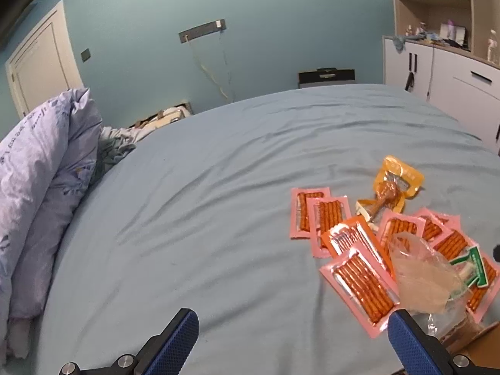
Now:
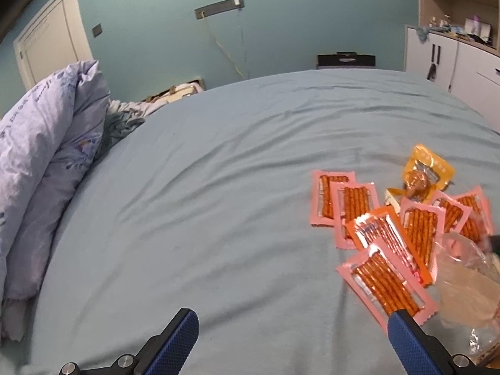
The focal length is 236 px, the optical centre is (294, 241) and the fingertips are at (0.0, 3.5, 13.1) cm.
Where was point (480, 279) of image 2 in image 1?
[432, 270]
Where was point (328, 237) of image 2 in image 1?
[307, 247]
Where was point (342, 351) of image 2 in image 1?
[322, 347]
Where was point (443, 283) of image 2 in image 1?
[399, 277]
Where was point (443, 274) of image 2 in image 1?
[398, 269]
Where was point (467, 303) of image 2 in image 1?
[423, 292]
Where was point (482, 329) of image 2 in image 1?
[439, 314]
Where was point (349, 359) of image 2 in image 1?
[329, 354]
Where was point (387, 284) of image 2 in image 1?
[364, 282]
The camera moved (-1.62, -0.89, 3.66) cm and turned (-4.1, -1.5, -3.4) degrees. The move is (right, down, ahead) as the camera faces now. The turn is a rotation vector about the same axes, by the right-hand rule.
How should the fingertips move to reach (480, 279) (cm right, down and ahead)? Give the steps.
Match in image 1: (432, 270)
Lens distortion: too large to triangulate
Depth ~ 12.6 cm
Right of the camera ~ 13.0 cm
Down from the camera ~ 2.6 cm
From the fingertips = (right, down, depth) - fingertips = (13.0, 2.6, 12.6) - (0.0, 3.5, 13.1) = (13.0, -0.9, -0.5) cm
Between the fingers? no
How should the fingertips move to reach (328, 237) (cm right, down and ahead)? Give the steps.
Match in image 1: (307, 247)
Lens distortion: small
Without the rotation = (307, 247) rotated by (4.1, 1.5, 3.4) degrees = (313, 231)
Parallax in x = 313 - 328 = -15 px
Pixels from centre = 313 - 294 = 19 px
Depth = (focal length * move right - pixels from centre * move ahead) / parallax = (236 * (-1.62) - 19 * 3.66) / (-15) = (-382.32 - 69.54) / (-15) = -451.86 / (-15) = 30.1 cm
Right of the camera = (x - centre x) * depth / focal length = (328 - 294) * 30.1 / 236 = 4.3 cm
Down from the camera = (y - centre y) * depth / focal length = (237 - 241) * 30.1 / 236 = -0.5 cm
From the fingertips = (right, down, depth) - fingertips = (4.3, -0.5, 30.1) - (0.0, 3.5, 13.1) = (4.3, -4.0, 17.0) cm
Between the fingers? no
